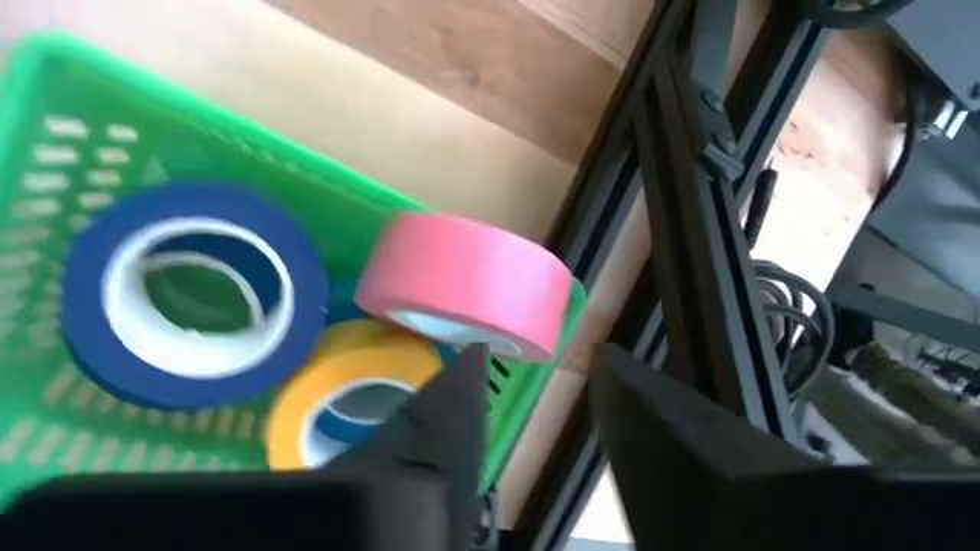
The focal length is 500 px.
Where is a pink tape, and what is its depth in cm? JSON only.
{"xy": [466, 283], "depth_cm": 11.9}
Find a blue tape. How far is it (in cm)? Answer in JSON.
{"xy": [193, 291], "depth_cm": 16.5}
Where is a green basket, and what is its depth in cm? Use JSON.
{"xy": [92, 92], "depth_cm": 14.2}
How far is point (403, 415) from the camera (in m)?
0.072
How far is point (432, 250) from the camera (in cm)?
12.0
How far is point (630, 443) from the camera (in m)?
0.083
